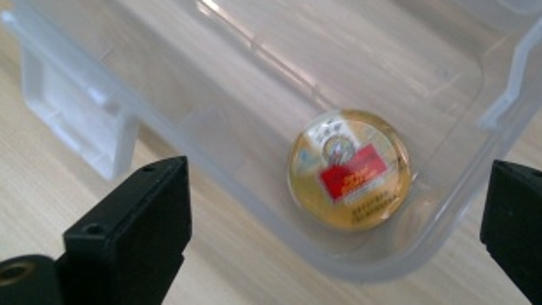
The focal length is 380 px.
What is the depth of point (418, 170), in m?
0.244
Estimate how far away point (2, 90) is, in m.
0.251
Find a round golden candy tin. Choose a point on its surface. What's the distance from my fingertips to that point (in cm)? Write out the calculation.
Where the fingertips would meet: at (328, 170), depth ≈ 11.2 cm
Round golden candy tin: at (348, 170), depth ≈ 20.4 cm
Ahead = object depth − fingertip depth = 20.4 − 11.2 = 9.2 cm
Right of the fingertips ≈ 1.8 cm
Down from the fingertips ≈ 0.5 cm
Distance = √(ahead² + right² + down²) = √(9.2² + 1.8² + 0.5²) = 9.4 cm
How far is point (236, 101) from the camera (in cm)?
25.2
